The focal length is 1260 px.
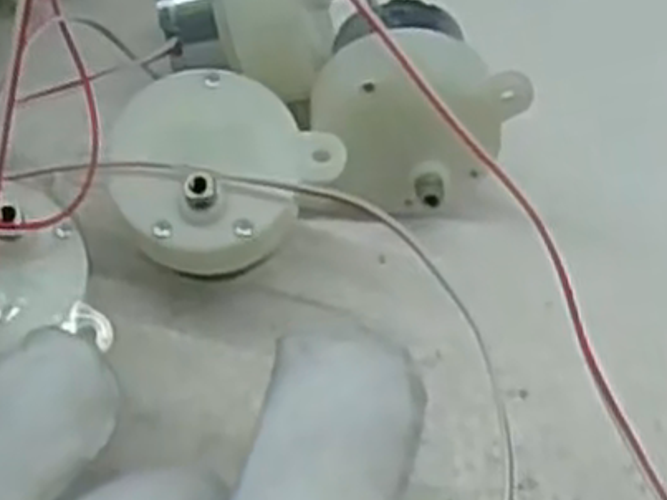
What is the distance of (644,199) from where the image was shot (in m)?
0.231

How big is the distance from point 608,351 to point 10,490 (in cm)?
10.7

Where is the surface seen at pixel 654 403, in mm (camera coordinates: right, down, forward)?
(55, 26, 217)

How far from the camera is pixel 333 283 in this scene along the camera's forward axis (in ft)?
0.732

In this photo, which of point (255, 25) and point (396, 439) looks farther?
point (255, 25)

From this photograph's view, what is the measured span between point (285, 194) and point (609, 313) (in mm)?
63

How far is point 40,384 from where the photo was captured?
179mm

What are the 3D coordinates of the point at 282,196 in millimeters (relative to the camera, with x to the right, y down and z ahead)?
(-8, -9, 202)

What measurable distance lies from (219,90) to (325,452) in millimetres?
73

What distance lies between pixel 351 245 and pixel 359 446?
66 millimetres

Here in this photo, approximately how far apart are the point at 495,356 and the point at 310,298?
1.33 inches

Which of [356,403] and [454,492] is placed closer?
[356,403]

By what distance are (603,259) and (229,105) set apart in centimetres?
7.3

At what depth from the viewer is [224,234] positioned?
0.200m

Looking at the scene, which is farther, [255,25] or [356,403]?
[255,25]

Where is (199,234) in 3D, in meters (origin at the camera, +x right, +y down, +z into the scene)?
(-0.021, -0.003, 0.201)

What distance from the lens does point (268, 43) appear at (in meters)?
0.215

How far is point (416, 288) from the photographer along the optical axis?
0.730 feet

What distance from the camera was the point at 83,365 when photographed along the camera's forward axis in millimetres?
183

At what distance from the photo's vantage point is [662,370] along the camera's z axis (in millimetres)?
219

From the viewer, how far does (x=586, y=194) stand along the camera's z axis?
23.1 cm
